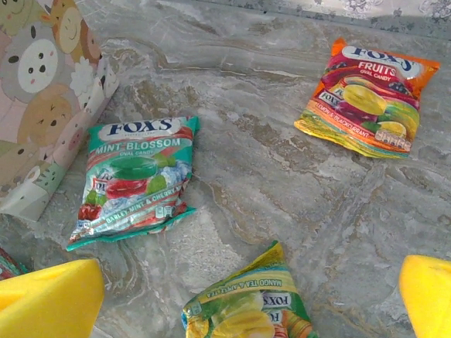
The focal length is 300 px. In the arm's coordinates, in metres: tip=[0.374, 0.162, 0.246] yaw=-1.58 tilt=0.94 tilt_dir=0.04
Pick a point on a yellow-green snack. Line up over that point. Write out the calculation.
Yellow-green snack: pixel (253, 306)
Where the gripper would land: (265, 304)
Error right in the picture ≈ -0.010 m
Error up in the picture ≈ -0.002 m
Picture right, in the arm's axes = (cos(yaw), sin(yaw)) = (cos(-1.58), sin(-1.58)) = (-0.009, -1.000)
Picture up, in the arm's axes = (-sin(yaw), cos(yaw)) = (1.000, -0.009)
Move = error right × picture right + error up × picture up = -0.010 × (-0.009, -1.000) + (-0.002) × (1.000, -0.009) = (-0.002, 0.010) m
Goal = tip + move = (0.374, 0.162) + (-0.002, 0.010) = (0.372, 0.172) m
Length of the move = √((-0.002)² + 0.010²) = 0.010 m
Lined up already (within 0.02 m)? 0.010 < 0.02, so yes
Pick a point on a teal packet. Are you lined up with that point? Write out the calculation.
Teal packet: pixel (140, 161)
Where the gripper would land: (265, 304)
Error right in the picture ≈ -0.130 m
Error up in the picture ≈ 0.143 m
Picture right, in the arm's axes = (cos(yaw), sin(yaw)) = (cos(-1.58), sin(-1.58)) = (-0.009, -1.000)
Picture up, in the arm's axes = (-sin(yaw), cos(yaw)) = (1.000, -0.009)
Move = error right × picture right + error up × picture up = -0.130 × (-0.009, -1.000) + 0.143 × (1.000, -0.009) = (0.144, 0.129) m
Goal = tip + move = (0.374, 0.162) + (0.144, 0.129) = (0.518, 0.291) m
Length of the move = √(0.144² + 0.129²) = 0.193 m
Lined up (within 0.02 m)? 0.193 ≥ 0.02, so no
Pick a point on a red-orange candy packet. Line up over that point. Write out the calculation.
Red-orange candy packet: pixel (363, 105)
Where the gripper would land: (265, 304)
Error right in the picture ≈ 0.121 m
Error up in the picture ≈ 0.204 m
Picture right, in the arm's axes = (cos(yaw), sin(yaw)) = (cos(-1.58), sin(-1.58)) = (-0.009, -1.000)
Picture up, in the arm's axes = (-sin(yaw), cos(yaw)) = (1.000, -0.009)
Move = error right × picture right + error up × picture up = 0.121 × (-0.009, -1.000) + 0.204 × (1.000, -0.009) = (0.203, -0.123) m
Goal = tip + move = (0.374, 0.162) + (0.203, -0.123) = (0.577, 0.039) m
Length of the move = √(0.203² + (-0.123)²) = 0.237 m
Lined up already (within 0.02 m)? 0.237 ≥ 0.02, so no
